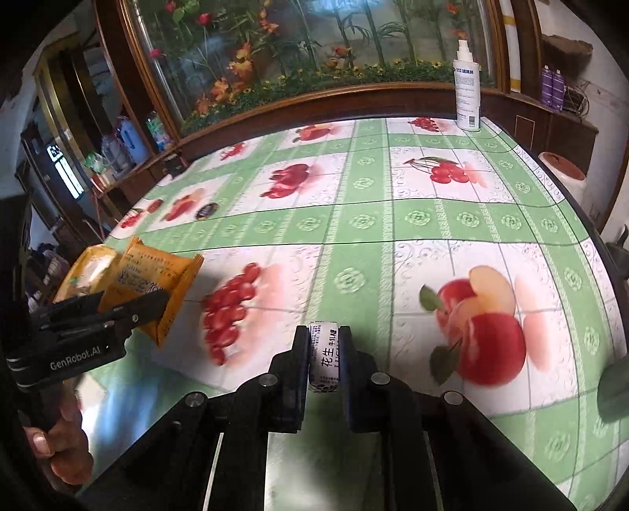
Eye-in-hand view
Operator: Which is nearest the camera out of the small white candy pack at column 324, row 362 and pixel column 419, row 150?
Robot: the small white candy pack at column 324, row 362
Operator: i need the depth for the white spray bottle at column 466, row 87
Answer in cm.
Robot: Roughly 25.6 centimeters.
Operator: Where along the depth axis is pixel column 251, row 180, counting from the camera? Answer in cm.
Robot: 34.0 centimeters from the camera.
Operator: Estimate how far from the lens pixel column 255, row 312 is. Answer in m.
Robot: About 0.180 meters from the camera.
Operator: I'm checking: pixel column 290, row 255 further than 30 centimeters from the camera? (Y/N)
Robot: N
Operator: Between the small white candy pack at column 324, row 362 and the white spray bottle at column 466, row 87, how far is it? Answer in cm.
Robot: I get 44.5 centimeters.
